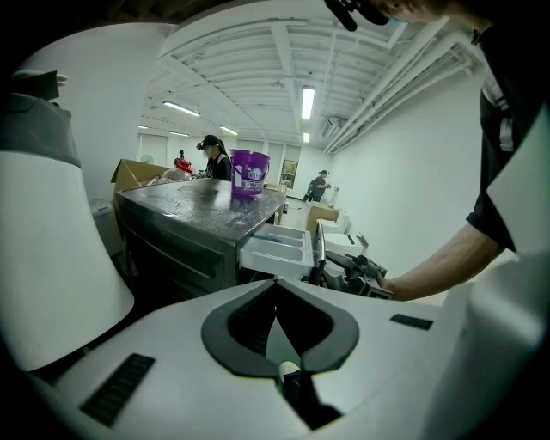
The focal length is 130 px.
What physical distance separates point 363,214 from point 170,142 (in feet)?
24.766

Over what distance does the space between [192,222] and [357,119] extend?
3218 mm

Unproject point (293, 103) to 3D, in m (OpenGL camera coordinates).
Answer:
(0.400, 2.360, -2.108)

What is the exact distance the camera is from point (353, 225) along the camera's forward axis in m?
2.311

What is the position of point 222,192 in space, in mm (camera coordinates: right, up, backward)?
(-202, 104, -484)

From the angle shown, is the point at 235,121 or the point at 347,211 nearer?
the point at 347,211

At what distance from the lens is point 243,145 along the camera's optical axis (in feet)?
16.641

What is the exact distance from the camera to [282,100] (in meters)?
2.397

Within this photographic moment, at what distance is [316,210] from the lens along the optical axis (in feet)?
9.628

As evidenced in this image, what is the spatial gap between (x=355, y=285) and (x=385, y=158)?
7.536ft

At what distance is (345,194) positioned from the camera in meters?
3.121

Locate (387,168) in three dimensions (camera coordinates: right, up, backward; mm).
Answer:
(1678, 764, -1490)

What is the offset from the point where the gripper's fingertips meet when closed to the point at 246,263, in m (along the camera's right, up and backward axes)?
(-0.057, -0.024, -0.110)

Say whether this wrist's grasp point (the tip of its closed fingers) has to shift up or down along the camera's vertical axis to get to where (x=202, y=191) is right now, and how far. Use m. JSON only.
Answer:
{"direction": "up", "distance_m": 0.162}

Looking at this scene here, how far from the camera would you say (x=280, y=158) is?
5.063 metres

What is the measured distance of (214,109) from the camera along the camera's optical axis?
3007 mm

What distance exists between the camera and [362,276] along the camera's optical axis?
0.243m

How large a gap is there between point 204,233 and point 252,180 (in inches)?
13.49

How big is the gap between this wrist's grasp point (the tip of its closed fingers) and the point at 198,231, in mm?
178

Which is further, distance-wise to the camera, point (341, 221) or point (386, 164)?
point (341, 221)

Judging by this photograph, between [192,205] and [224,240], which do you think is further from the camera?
[192,205]

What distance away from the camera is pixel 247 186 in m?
0.505

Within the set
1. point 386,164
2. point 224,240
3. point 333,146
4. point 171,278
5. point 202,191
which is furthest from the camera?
point 333,146

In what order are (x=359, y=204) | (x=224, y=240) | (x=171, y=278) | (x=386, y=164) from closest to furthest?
(x=224, y=240) → (x=171, y=278) → (x=386, y=164) → (x=359, y=204)

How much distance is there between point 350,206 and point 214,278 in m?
3.060

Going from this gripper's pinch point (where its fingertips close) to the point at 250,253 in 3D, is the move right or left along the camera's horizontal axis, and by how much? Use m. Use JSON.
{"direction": "left", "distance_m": 0.047}

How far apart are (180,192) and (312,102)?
2504 mm
